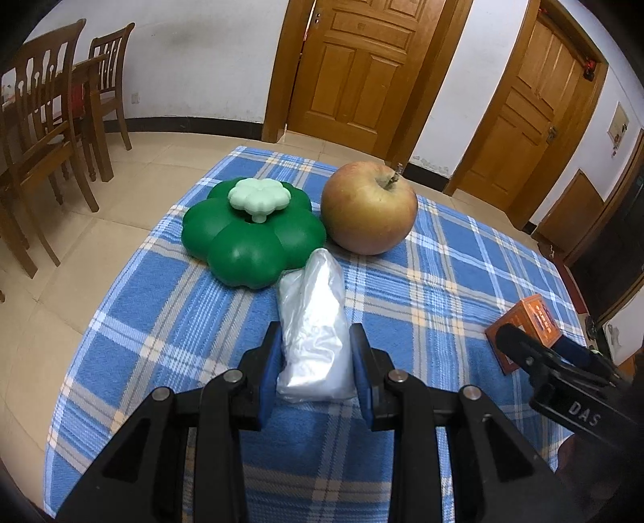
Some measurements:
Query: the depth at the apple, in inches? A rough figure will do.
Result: Roughly 6 inches from the viewpoint.
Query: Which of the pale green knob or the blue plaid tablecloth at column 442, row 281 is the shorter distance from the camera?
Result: The pale green knob sits closer.
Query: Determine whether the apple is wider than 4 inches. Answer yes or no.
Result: No.
